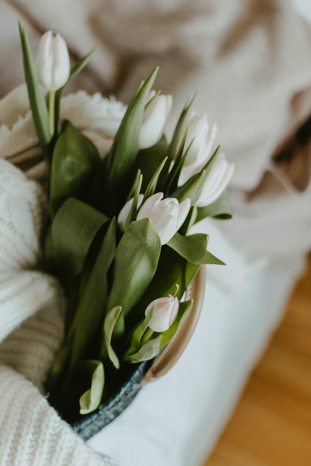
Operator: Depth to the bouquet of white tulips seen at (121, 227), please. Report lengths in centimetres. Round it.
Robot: 49 centimetres
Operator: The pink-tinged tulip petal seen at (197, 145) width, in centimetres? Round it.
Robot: 3 centimetres
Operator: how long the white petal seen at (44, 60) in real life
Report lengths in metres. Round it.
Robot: 0.04 metres
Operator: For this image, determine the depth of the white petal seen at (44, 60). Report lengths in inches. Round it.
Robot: 18 inches
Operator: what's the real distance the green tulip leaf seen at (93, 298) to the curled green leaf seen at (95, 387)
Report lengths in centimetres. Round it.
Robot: 8 centimetres
